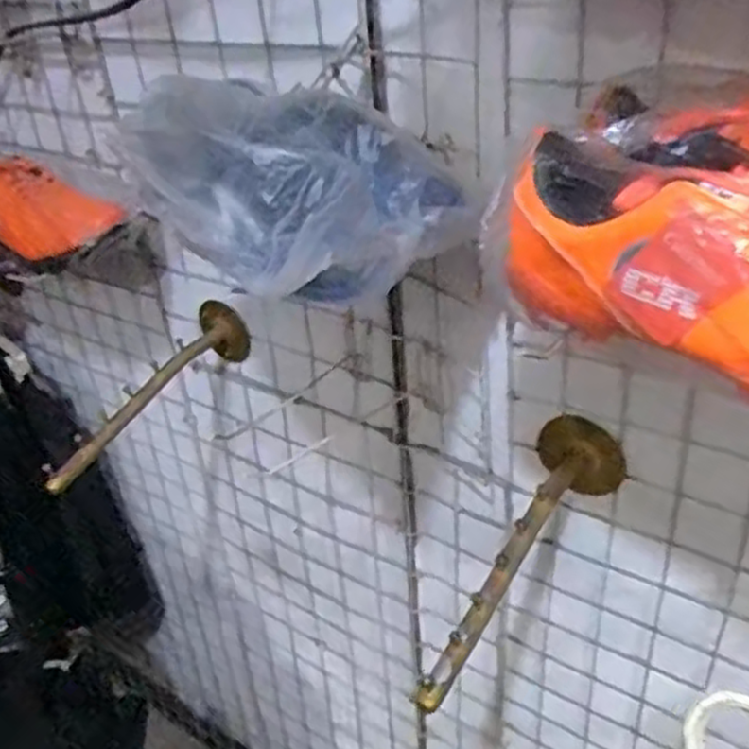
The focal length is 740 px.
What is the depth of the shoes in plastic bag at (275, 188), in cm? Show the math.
Edges: (130, 176), (477, 212)
True span ≈ 21.2 cm
Span in the image = √((477 − 130)² + (212 − 176)²) = 349 px
Depth = focal length × true span ÷ span in the image = 740 × 21.2 ÷ 349 = 45.0 cm
